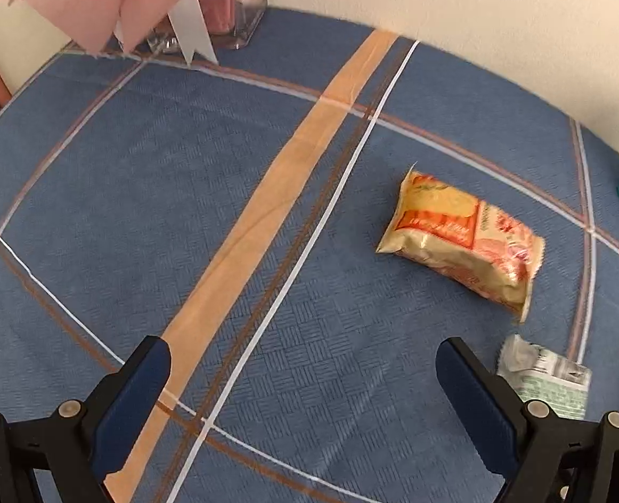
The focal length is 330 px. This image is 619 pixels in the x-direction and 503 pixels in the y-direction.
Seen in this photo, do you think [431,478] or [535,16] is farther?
[535,16]

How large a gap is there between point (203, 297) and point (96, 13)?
0.665 ft

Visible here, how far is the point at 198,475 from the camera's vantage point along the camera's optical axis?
0.131 metres

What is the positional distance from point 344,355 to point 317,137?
14.1cm

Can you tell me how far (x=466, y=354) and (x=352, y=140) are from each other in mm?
164

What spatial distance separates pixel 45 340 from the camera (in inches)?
5.93

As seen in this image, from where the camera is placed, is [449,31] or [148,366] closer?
[148,366]

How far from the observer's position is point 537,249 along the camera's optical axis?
16.6cm

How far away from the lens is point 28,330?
0.152 m

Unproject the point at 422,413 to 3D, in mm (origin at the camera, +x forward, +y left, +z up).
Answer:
(148, -59, -84)

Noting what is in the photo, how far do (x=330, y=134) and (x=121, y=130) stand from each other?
16.6 centimetres

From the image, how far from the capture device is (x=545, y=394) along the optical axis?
0.126m

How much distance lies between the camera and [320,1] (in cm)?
28.1

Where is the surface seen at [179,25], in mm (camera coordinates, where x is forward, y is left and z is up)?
(197, 101, 177)

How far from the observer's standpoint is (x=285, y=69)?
0.247 m

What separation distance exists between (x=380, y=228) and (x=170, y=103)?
0.631 ft

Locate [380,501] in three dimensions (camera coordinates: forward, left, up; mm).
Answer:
(129, -37, -127)

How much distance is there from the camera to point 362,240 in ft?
0.604

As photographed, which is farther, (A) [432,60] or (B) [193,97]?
(A) [432,60]

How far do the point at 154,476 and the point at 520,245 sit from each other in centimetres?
22.7

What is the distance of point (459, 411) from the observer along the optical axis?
0.087 meters

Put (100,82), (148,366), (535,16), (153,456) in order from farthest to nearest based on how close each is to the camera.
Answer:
1. (100,82)
2. (535,16)
3. (153,456)
4. (148,366)

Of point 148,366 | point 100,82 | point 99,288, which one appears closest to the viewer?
point 148,366
